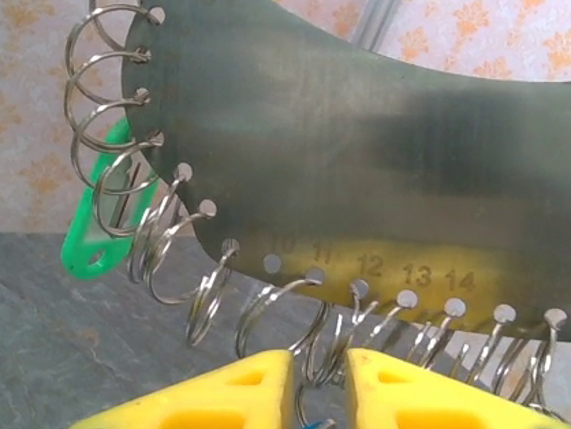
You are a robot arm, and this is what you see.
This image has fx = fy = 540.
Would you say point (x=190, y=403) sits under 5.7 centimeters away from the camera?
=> No
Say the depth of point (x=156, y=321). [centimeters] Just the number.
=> 52.8
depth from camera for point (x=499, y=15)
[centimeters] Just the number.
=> 68.3
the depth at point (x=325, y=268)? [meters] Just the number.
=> 0.108
